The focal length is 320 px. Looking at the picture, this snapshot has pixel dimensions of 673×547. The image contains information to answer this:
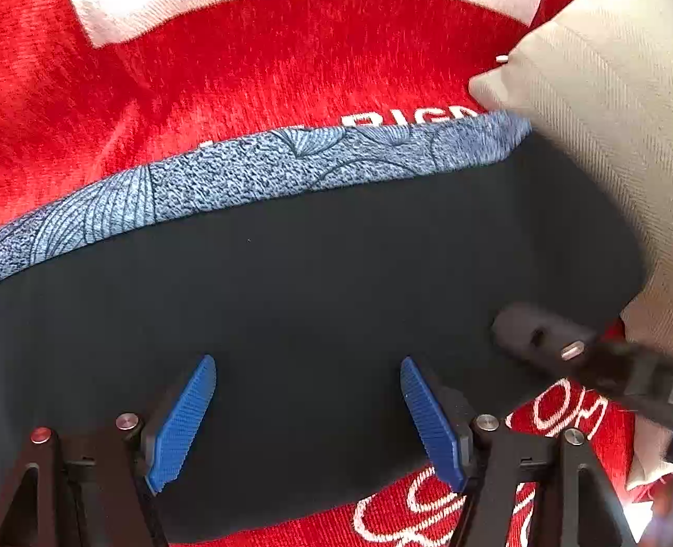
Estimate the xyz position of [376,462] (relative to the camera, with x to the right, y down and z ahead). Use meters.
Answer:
(0.016, 0.069, 0.103)

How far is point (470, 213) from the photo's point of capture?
152 millimetres

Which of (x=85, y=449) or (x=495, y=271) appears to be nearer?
(x=85, y=449)

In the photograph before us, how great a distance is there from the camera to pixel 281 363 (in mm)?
114

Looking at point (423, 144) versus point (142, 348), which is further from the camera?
point (423, 144)

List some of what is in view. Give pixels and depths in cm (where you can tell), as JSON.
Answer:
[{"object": "red blanket", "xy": [252, 63]}, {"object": "dark navy pants", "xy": [305, 293], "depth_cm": 12.3}, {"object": "blue patterned band", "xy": [221, 178]}, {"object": "beige pillow", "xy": [627, 116]}]

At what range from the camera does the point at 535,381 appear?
125mm

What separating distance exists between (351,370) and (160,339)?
2.97 inches

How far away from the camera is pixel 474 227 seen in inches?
5.94

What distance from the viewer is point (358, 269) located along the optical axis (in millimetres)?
130

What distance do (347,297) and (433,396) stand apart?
2.07 inches

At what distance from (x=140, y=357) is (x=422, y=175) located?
15.2cm

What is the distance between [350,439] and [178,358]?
0.072m

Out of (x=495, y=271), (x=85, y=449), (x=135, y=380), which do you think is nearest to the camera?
(x=85, y=449)

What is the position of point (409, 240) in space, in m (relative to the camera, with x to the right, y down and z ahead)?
(0.032, -0.014, 0.138)

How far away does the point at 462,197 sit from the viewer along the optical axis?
0.506ft

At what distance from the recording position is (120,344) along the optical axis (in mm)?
110

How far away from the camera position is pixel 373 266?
13.1 centimetres
